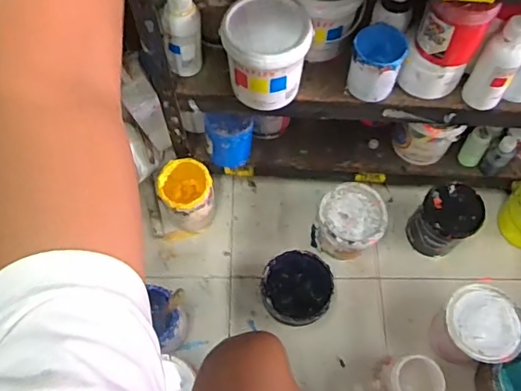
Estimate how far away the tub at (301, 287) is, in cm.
92.2
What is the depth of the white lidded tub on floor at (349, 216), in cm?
99.1
